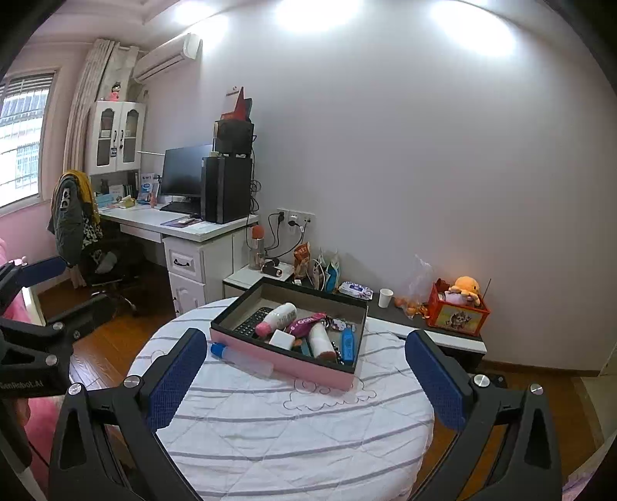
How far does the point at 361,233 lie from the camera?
4.243ft

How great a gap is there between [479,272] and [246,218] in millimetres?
1405

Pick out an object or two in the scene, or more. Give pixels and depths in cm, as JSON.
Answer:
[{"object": "cloth", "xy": [293, 436], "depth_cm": 27.9}]

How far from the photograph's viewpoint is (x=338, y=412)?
12.80 inches

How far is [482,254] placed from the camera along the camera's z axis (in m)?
1.039

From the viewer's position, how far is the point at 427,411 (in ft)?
1.043

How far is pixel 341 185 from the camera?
4.108ft

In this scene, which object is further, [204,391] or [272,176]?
[272,176]

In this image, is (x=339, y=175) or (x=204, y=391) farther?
(x=339, y=175)

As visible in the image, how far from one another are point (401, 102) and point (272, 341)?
1.285 meters

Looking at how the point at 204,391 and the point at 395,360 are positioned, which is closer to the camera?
the point at 204,391

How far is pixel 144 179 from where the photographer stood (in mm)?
1777

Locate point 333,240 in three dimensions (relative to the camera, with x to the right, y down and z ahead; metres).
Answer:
(0.169, -0.138, 1.368)

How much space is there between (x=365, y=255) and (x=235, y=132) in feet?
3.289

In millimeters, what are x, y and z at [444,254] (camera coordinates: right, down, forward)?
(761, -50, 1136)

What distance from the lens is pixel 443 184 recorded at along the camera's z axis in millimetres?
1036

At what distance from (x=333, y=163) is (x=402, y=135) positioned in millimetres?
418

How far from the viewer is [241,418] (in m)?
0.297
